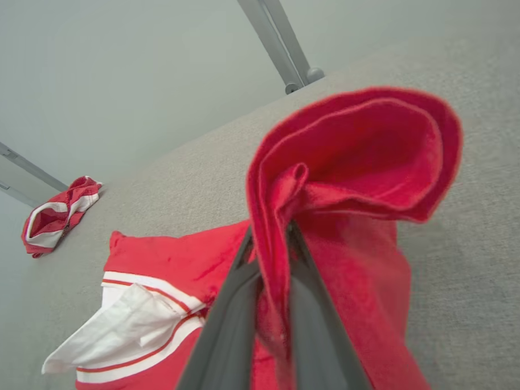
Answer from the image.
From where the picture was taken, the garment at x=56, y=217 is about 52 cm away.
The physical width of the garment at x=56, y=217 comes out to 6 cm.
